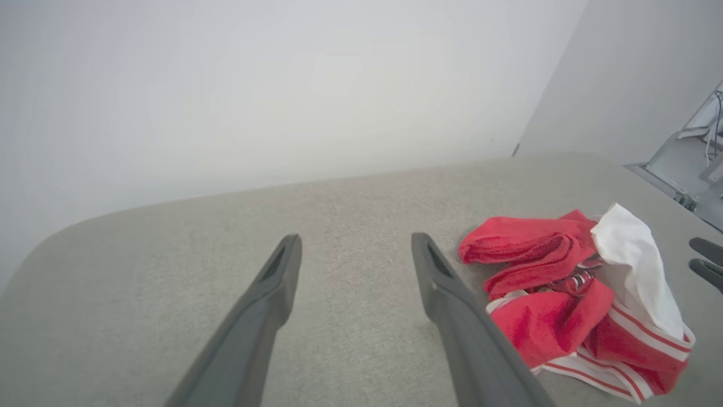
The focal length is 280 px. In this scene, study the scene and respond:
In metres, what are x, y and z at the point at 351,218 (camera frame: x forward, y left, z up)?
(0.396, 0.013, -0.035)

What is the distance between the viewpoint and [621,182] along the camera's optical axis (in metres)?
0.547

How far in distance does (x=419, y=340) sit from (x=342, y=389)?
0.087m

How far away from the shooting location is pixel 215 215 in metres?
0.396

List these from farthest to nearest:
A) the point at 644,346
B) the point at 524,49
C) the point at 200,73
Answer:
the point at 524,49
the point at 200,73
the point at 644,346

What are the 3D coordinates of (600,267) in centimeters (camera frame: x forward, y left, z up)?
(25.5, -22.7, -7.0)

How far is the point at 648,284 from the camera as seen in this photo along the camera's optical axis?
8.61 inches

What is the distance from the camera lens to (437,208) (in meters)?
0.418

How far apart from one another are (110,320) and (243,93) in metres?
0.355

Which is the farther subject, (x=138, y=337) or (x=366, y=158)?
(x=366, y=158)

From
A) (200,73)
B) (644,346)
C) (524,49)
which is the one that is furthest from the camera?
(524,49)

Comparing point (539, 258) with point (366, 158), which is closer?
point (539, 258)

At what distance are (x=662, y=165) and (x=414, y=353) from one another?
5.354 ft

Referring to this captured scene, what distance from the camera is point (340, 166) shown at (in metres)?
0.624

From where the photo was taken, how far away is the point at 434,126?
65.4 centimetres

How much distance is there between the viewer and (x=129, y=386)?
23.1 cm

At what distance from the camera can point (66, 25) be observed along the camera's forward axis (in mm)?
322

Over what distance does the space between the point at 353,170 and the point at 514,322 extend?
47.0 cm

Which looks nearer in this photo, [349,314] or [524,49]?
[349,314]

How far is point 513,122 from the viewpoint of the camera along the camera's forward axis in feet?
2.444

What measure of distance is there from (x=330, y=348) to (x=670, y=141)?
170.7cm

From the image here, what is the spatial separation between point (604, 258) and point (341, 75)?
0.451 m

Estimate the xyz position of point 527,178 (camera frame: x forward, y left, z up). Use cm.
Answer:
(51.0, -30.9, 2.9)
